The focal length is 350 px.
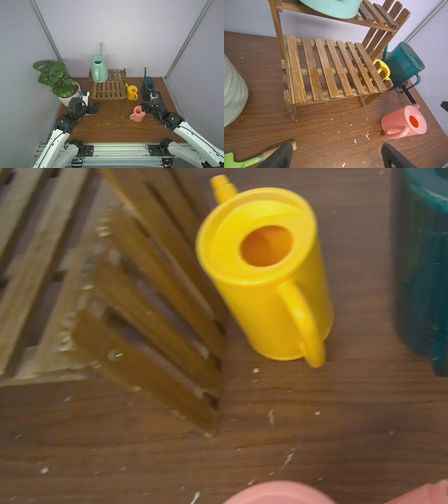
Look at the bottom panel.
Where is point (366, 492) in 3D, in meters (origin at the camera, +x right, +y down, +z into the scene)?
(0.117, 0.122, 0.261)

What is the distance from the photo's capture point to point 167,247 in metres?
0.304

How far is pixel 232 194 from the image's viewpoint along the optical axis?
1.139ft

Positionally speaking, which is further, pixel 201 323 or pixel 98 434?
pixel 98 434

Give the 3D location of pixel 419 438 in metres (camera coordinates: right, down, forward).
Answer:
(0.167, 0.083, 0.261)

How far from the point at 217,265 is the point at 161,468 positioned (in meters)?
0.187

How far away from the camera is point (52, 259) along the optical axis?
286mm

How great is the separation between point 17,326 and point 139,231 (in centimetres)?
9.1

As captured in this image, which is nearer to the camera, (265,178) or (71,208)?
(71,208)

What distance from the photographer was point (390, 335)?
12.48 inches

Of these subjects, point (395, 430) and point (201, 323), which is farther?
point (201, 323)

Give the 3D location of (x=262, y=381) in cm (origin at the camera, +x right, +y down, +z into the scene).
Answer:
(4.2, 4.3, 35.1)

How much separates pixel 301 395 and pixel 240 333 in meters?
0.101

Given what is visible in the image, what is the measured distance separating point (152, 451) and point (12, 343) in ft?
0.513

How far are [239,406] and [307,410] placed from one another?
6.8 cm

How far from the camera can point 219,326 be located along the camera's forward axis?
1.253 feet

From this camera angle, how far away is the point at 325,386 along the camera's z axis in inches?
12.63

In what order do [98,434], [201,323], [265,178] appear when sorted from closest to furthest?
[201,323] < [98,434] < [265,178]

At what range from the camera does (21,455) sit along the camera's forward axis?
421 millimetres

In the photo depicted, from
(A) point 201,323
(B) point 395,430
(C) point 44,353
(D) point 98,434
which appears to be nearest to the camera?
(C) point 44,353

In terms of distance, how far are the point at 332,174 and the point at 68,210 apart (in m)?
0.320

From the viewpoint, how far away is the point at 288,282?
259 mm

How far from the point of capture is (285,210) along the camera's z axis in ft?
0.917
